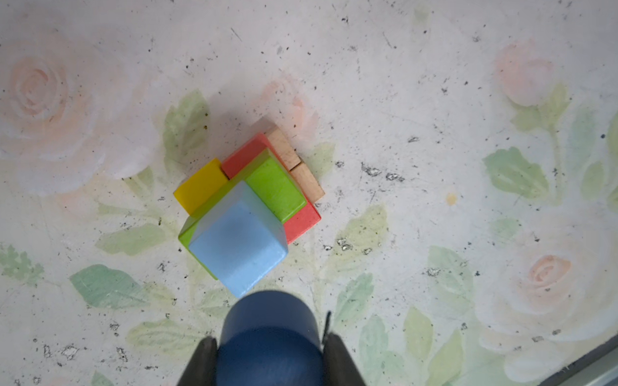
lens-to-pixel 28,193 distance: 19.6 cm
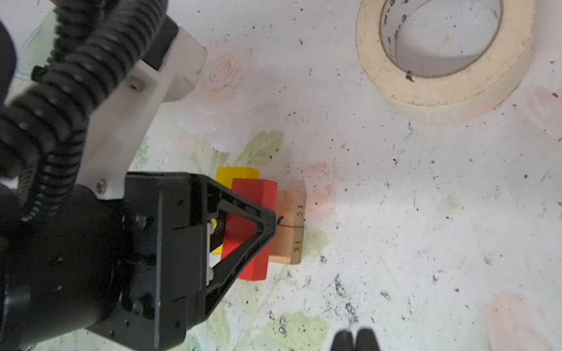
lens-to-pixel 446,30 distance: 25.0 cm
